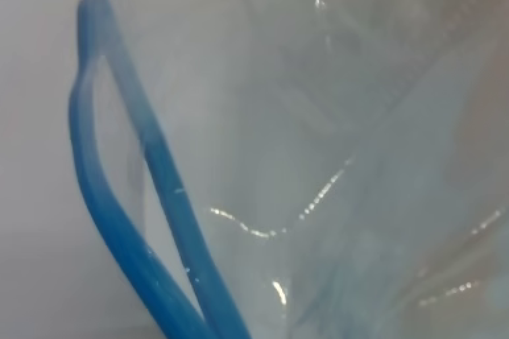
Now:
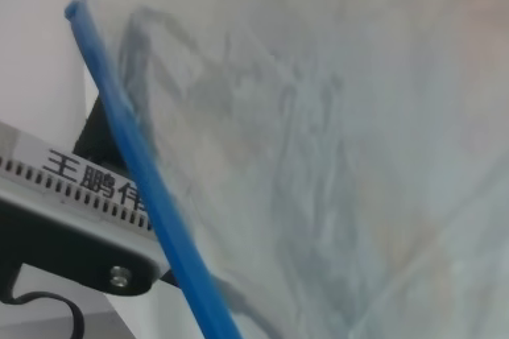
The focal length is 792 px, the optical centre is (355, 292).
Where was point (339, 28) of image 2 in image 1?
[406, 45]
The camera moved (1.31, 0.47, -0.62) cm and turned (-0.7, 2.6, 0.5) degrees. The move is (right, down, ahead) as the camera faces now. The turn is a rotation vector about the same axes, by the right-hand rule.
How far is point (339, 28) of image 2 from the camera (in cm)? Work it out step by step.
Same point in image 1: (406, 45)
Lens distortion: small
Corrected for the turn = (406, 45) rotated by (0.7, -2.6, -0.5) degrees = (368, 35)
Disparity in x = 368 − 339 = 29 px
Pixels from centre = 368 − 355 = 13 px
Depth = (focal length × move right − pixels from centre × move ahead) ÷ disparity = (792 × 1.31 − 13 × (-0.62)) ÷ 29 = (1037.52 − (-8.06)) ÷ 29 = 1045.58 ÷ 29 = 36.1 cm
